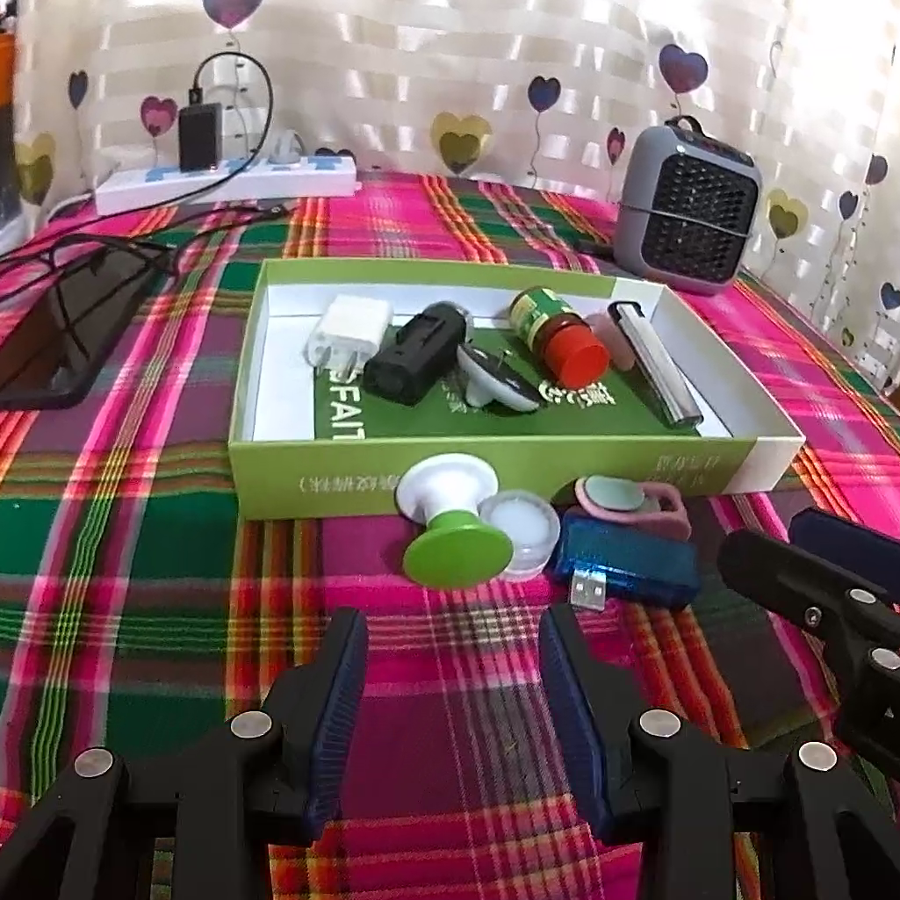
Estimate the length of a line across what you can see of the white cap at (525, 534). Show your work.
Actual size ≈ 2.9 cm
Endpoints: (509, 490), (540, 572)
Apparent size = √((540 - 509)² + (572 - 490)²) = 88 px
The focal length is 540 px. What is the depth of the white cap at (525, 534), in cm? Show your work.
Depth = focal length · actual size / apparent size = 540 · 2.9 / 88 = 17.8 cm
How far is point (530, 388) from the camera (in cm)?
23.4
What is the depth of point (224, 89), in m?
0.418
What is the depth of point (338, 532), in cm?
18.2
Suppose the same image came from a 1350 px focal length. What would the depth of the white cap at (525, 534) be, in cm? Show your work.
Depth = focal length · actual size / apparent size = 1350 · 2.9 / 88 = 44.5 cm
